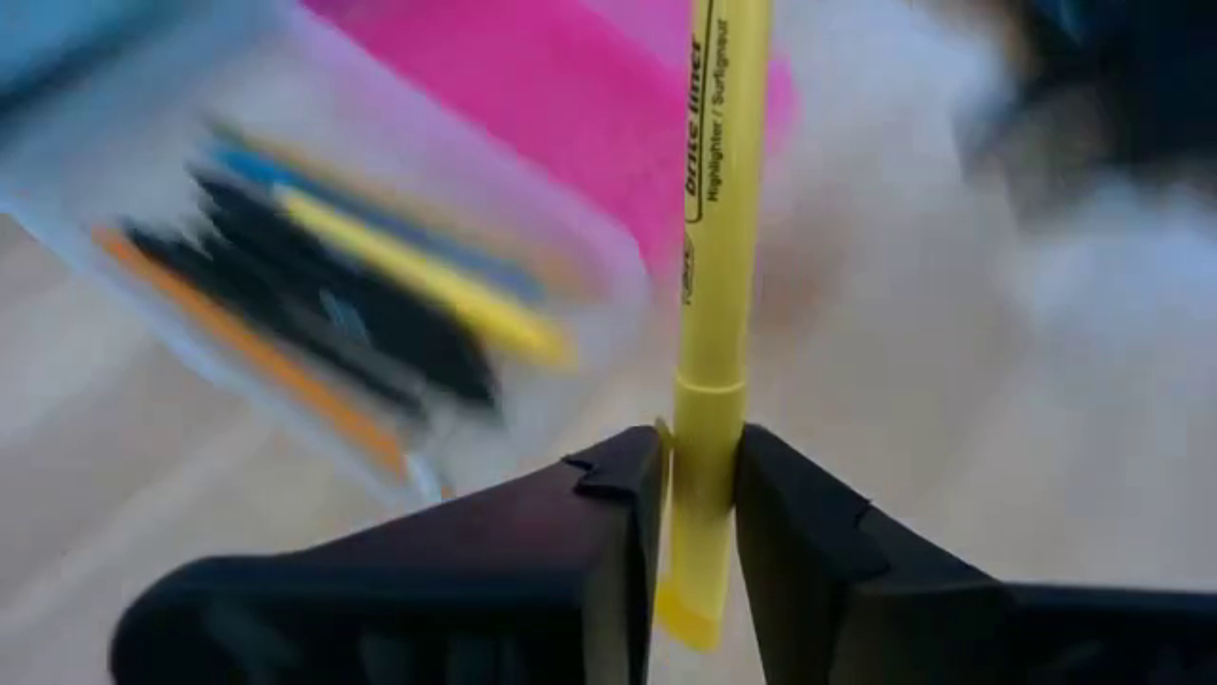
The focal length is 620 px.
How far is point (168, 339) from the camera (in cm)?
23.4
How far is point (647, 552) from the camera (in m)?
0.081
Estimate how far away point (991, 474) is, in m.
0.273
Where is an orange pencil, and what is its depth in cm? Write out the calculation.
Pixel: (221, 324)
Endpoints: (102, 231), (403, 463)
Span in the image = sqrt((403 - 102)**2 + (463 - 231)**2) = 380 px
Real span ~ 15.0 cm
Depth = focal length * real span / span in the image = 620 * 15.0 / 380 = 24.5 cm
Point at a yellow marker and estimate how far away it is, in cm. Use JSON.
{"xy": [725, 111], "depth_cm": 7.8}
